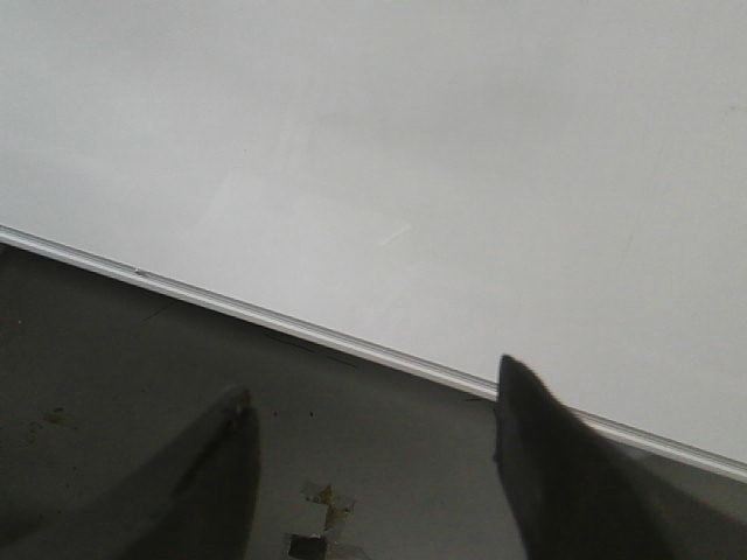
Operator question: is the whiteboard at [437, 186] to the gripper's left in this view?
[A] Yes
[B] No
B
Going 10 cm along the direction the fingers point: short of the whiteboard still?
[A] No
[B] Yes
B
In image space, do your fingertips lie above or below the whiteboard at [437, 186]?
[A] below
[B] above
A
